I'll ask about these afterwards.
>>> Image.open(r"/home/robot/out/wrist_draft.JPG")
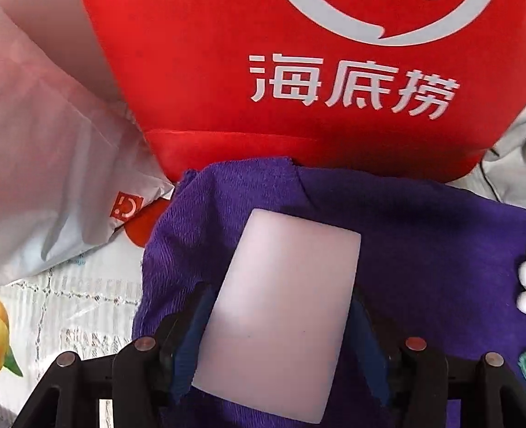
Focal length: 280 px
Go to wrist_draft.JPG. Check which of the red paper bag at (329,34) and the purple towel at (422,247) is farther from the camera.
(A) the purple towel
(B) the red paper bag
(A) the purple towel
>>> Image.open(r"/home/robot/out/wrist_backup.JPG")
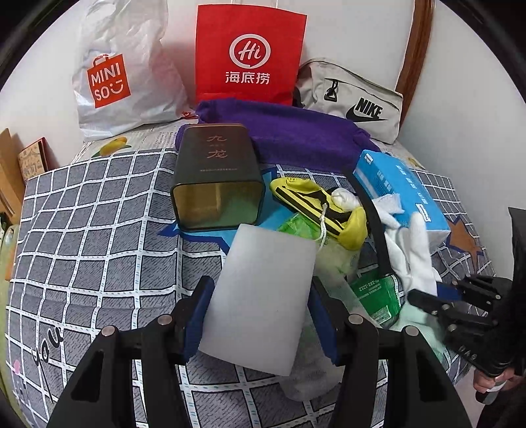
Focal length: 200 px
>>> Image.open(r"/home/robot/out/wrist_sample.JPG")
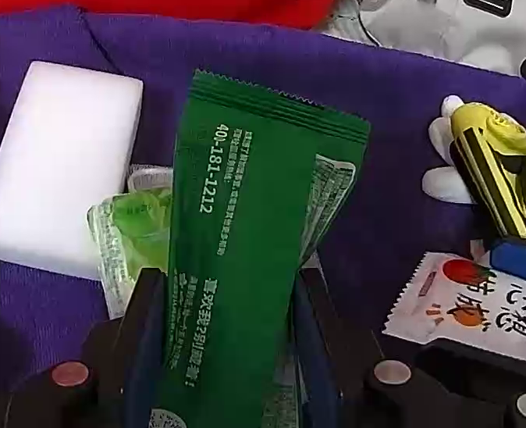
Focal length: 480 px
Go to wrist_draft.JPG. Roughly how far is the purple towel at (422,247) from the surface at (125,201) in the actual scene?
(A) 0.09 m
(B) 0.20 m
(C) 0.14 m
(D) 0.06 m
(B) 0.20 m
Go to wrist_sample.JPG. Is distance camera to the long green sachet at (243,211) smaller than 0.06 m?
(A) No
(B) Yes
(A) No
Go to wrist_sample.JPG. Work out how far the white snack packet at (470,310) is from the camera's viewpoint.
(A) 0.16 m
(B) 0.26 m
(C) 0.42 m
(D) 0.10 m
(A) 0.16 m
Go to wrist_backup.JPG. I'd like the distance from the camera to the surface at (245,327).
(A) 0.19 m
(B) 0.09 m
(B) 0.09 m
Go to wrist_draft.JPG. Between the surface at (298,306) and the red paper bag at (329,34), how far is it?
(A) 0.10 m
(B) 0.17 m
(A) 0.10 m
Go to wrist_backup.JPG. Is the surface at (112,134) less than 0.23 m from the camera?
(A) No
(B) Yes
(A) No
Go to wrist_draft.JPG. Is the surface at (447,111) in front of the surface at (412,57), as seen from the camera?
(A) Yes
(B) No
(B) No
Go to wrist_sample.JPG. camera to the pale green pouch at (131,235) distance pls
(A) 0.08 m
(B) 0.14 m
(B) 0.14 m
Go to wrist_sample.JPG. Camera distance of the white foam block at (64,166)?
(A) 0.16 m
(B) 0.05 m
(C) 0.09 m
(A) 0.16 m
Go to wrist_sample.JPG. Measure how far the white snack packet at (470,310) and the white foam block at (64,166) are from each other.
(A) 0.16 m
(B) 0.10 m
(A) 0.16 m
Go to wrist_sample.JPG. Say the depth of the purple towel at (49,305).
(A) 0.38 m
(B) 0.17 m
(B) 0.17 m
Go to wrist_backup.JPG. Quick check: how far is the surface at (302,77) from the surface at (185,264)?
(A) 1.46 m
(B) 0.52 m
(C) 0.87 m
(B) 0.52 m
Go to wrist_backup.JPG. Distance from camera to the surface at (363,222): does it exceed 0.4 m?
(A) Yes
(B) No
(B) No
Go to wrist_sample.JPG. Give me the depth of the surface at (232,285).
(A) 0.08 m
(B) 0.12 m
(B) 0.12 m
